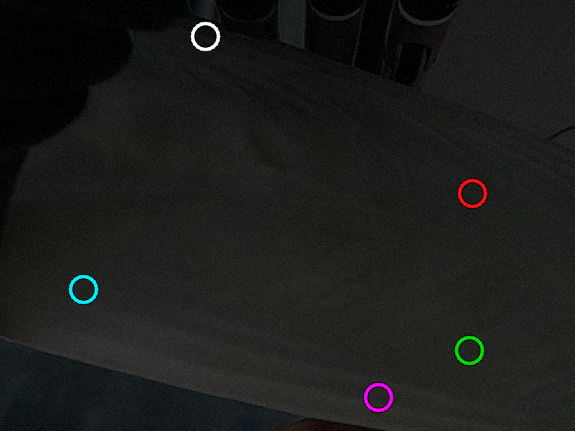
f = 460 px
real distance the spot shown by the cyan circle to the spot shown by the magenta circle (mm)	68
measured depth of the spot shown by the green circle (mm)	102
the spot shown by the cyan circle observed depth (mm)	91
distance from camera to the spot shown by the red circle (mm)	97
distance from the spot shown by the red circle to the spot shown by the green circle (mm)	35
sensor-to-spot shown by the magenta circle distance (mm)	105
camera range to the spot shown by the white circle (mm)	91
